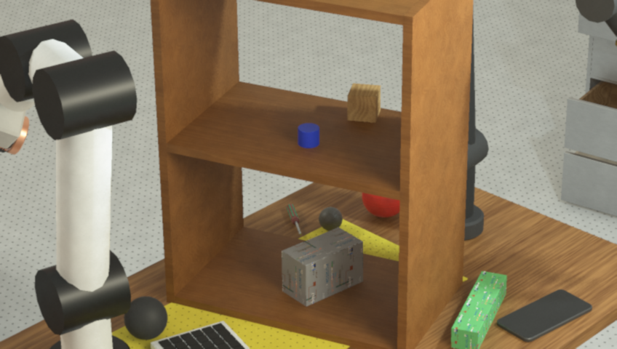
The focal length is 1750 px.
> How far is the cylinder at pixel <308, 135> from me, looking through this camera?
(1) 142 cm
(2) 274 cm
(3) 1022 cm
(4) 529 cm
2
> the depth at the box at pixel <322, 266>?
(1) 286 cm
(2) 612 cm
1
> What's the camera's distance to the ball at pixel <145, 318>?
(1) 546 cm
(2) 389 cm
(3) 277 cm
3
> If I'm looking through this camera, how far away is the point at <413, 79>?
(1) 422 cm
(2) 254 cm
2
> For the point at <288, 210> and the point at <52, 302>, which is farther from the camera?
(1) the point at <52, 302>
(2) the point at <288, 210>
2
